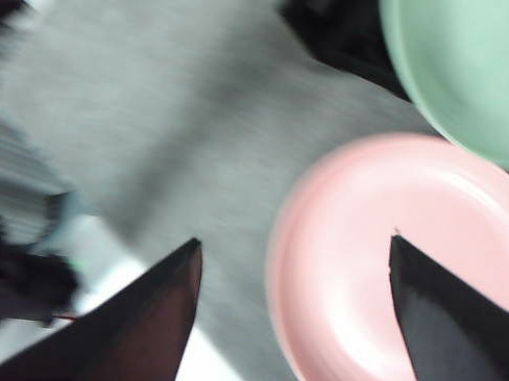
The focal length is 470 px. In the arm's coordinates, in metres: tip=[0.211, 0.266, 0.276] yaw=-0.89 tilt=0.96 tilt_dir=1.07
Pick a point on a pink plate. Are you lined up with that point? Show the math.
Pink plate: at (417, 185)
Going straight down, the gripper lands at: (469, 340)
Offset right in the picture ≈ -0.017 m
Offset up in the picture ≈ 0.108 m
Picture right, in the arm's axes = (cos(yaw), sin(yaw)) = (cos(-0.89), sin(-0.89)) = (0.629, -0.777)
Picture up, in the arm's axes = (-sin(yaw), cos(yaw)) = (0.777, 0.629)
Move = offset right · picture right + offset up · picture up = -0.017 · (0.629, -0.777) + 0.108 · (0.777, 0.629) = (0.073, 0.081) m
New position = tip + move = (0.211, 0.266) + (0.073, 0.081) = (0.284, 0.347) m
Distance to move = √(0.073² + 0.081²) = 0.109 m
Lined up (within 0.02 m)? 0.109 ≥ 0.02, so no
